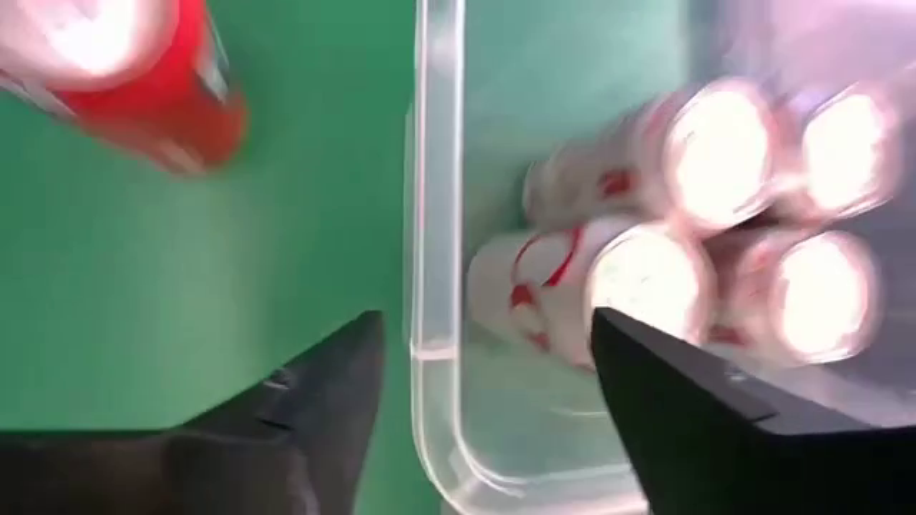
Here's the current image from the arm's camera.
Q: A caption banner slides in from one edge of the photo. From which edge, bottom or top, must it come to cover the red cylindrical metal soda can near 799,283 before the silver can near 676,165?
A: bottom
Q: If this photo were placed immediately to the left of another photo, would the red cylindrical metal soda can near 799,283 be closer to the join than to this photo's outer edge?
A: yes
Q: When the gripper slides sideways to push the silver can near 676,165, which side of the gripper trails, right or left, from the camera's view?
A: left
